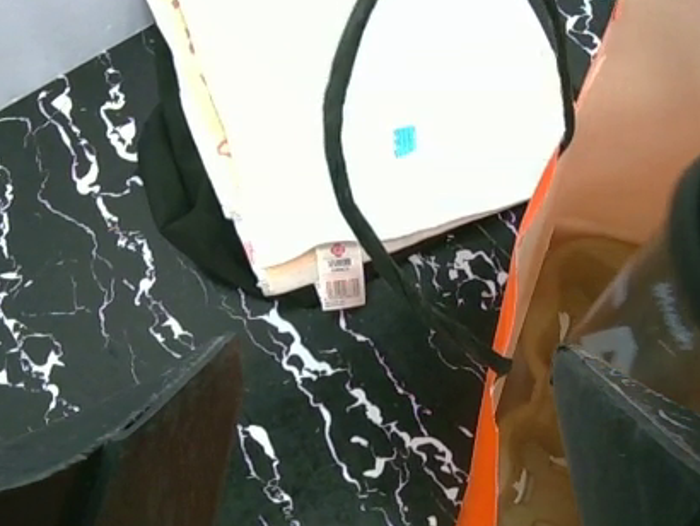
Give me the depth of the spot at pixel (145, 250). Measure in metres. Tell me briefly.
Looks like 0.496 m.

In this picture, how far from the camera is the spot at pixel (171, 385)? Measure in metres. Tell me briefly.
I'd say 0.113 m.

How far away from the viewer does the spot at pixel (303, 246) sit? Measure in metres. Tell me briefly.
The spot at pixel (303, 246) sits about 0.446 m away.

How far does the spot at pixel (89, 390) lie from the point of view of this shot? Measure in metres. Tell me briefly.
It's roughly 0.466 m from the lens.

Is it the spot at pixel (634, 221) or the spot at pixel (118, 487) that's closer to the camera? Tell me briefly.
the spot at pixel (118, 487)

